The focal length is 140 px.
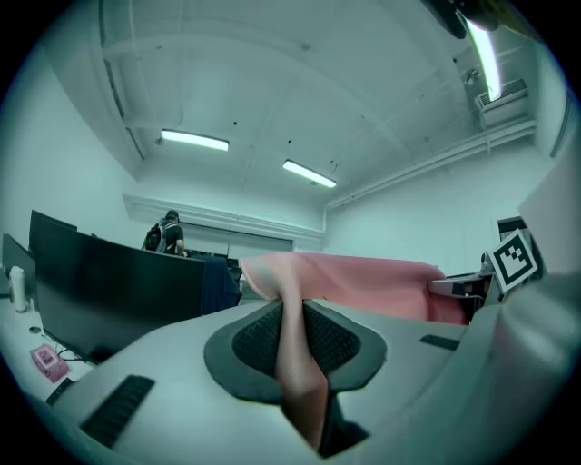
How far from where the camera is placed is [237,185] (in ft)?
10.910

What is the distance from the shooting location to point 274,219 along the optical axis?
3675mm

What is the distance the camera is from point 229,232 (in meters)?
3.362

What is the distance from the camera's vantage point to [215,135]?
2206 mm

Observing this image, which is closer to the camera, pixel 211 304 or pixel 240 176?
pixel 211 304

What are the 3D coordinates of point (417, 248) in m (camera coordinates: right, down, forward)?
(2.226, 0.305, 1.895)

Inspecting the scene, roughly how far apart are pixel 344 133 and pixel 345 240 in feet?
8.063

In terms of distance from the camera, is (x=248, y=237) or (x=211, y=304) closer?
(x=211, y=304)

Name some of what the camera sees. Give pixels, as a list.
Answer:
- pink sheet (296, 354)
- person (169, 233)

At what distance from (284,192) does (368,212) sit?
2287 mm

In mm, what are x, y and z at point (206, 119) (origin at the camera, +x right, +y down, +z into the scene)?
(-1505, -2011, 1828)

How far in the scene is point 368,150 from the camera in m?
2.319

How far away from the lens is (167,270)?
229mm

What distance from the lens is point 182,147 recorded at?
7.806 ft

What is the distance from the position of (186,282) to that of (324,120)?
8.742 feet

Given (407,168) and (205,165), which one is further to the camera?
(205,165)

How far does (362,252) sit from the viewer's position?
2.924 meters

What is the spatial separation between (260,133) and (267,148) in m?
0.393
